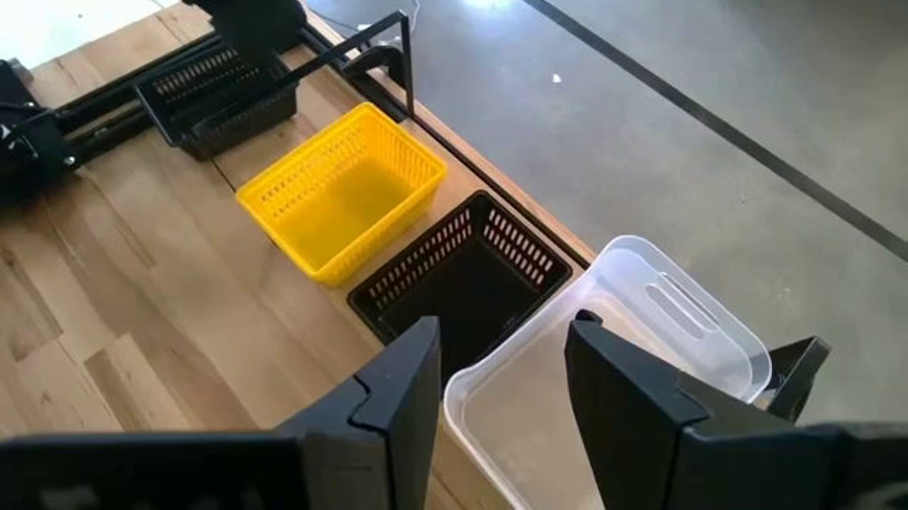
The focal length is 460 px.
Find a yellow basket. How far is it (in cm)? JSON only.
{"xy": [345, 191], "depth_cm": 50.2}
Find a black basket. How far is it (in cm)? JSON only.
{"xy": [213, 80], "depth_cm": 57.4}
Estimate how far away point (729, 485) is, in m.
0.051
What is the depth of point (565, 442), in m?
0.414
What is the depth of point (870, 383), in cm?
131.7
